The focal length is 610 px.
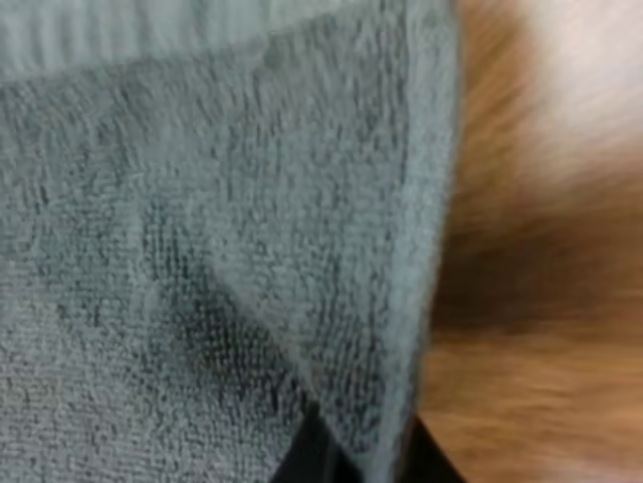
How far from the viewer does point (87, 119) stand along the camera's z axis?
145 mm

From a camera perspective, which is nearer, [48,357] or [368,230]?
[368,230]

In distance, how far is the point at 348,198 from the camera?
0.117 meters

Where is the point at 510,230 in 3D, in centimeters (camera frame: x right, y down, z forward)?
(3.8, -0.4, 12.8)

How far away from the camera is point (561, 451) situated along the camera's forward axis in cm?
14.3

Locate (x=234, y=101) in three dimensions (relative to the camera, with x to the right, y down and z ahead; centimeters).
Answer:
(-1.9, -3.1, 12.7)

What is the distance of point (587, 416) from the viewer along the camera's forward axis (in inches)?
5.43

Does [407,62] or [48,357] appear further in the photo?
[48,357]

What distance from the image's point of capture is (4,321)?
0.162 metres

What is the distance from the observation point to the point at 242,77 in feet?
0.411

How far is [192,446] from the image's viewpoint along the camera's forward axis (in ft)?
0.495

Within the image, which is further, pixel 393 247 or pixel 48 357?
pixel 48 357

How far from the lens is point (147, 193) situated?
0.141 meters

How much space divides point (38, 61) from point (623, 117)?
0.426ft

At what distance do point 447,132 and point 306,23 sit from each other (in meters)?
0.034

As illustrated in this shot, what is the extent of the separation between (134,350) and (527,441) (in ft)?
0.317

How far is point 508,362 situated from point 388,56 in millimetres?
73

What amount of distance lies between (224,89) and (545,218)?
0.071 m

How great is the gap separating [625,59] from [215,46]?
0.079 metres

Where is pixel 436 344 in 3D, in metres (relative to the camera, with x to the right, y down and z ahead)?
(0.025, 0.022, 0.143)

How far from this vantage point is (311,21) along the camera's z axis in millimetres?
116
